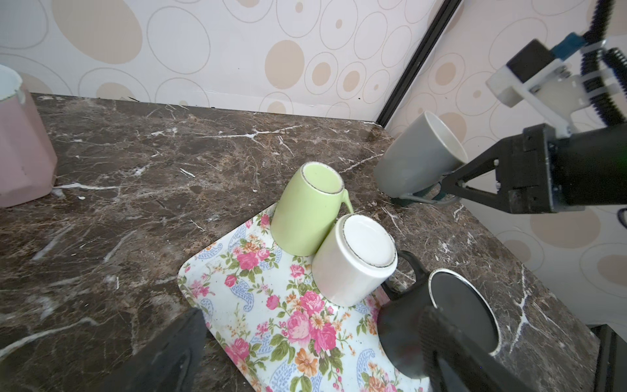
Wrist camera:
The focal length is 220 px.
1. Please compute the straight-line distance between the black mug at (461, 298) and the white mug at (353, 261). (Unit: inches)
4.7 inches.
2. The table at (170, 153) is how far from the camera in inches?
13.9 inches.
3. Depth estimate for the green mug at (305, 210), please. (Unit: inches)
10.2 inches.
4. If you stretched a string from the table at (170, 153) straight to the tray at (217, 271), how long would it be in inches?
8.4 inches.
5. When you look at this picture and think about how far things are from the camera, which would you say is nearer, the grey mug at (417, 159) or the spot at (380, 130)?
The grey mug at (417, 159).
